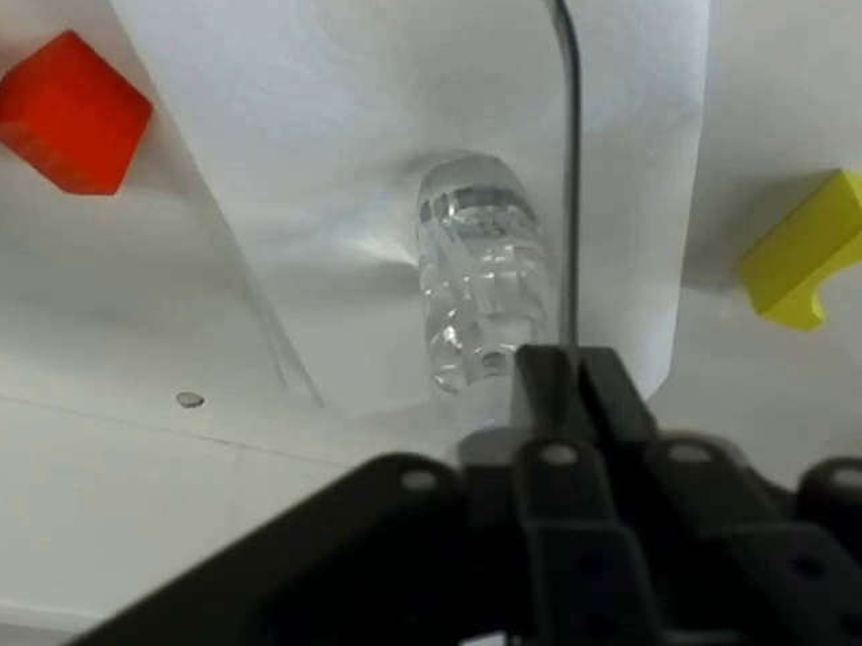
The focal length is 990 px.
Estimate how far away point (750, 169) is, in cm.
38.2
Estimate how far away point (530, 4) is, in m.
0.304
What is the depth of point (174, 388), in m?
0.492
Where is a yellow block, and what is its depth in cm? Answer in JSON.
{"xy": [846, 227], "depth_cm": 37.5}
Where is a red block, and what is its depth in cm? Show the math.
Position in the image: (66, 112)
Opposite edges: (13, 68), (130, 160)
Apparent size = √((130 - 13)² + (160 - 68)²) = 149 px
Actual size ≈ 4.8 cm
Distance = focal length · actual size / apparent size = 990 · 4.8 / 149 = 31.9 cm
